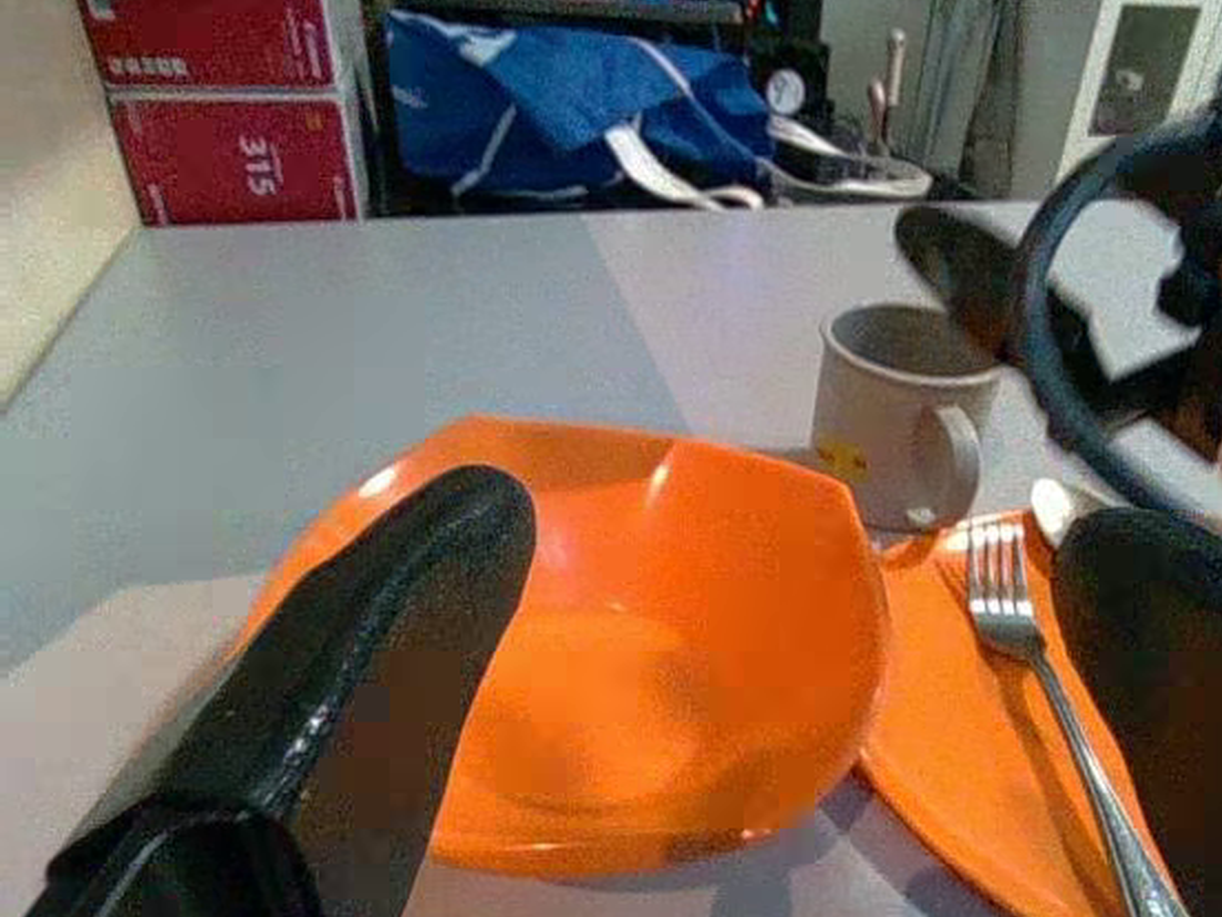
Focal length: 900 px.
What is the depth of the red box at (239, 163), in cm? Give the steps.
Real span ≈ 8.8 cm
Edge pixels: (237, 96), (241, 220)
Apparent span = √((241 - 237)² + (220 - 96)²) = 124 px
Distance = focal length × real span / apparent span = 900 × 8.8 / 124 = 63.9 cm
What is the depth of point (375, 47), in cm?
80.0
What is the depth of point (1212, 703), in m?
0.075
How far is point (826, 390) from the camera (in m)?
0.389
